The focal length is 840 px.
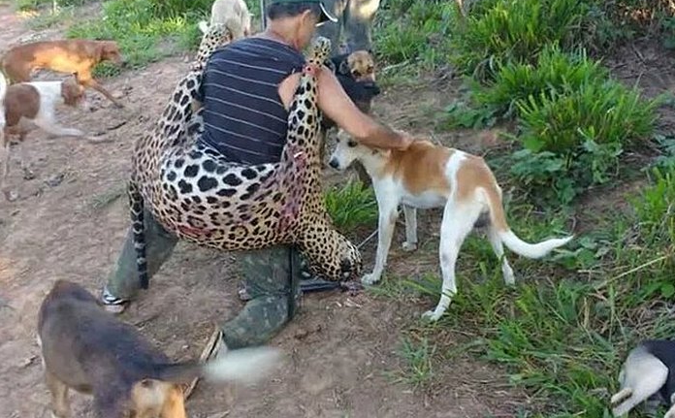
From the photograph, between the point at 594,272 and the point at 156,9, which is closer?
the point at 594,272

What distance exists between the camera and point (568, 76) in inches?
205

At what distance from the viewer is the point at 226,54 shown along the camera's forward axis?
371 cm

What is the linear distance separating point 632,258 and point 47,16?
8313 millimetres

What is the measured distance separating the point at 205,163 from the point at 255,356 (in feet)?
3.09

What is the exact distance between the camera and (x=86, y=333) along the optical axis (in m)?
3.18

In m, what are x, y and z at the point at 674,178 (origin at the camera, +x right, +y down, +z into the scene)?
(1.61, -0.14, 4.00)

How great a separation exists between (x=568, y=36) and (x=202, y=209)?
3387 mm

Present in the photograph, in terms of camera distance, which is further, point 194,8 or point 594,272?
point 194,8

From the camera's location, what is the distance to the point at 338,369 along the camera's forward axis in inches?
152

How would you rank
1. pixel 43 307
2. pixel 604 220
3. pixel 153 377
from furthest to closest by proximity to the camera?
pixel 604 220
pixel 43 307
pixel 153 377

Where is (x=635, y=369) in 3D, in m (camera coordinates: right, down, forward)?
(1.15, 0.62, 3.22)

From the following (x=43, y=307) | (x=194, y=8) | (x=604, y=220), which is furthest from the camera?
(x=194, y=8)

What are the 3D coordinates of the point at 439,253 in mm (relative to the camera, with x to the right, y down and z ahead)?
(509, 222, 4180)

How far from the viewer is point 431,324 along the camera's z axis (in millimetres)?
3954

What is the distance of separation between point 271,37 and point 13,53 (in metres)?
4.37

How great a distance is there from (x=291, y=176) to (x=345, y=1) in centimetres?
243

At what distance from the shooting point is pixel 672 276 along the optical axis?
12.1ft

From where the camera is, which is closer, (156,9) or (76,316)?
(76,316)

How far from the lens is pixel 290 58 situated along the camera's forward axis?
367 cm

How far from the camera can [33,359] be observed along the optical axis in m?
4.16

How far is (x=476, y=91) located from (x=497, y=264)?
5.92 feet

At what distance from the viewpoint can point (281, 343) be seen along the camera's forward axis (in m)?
4.03
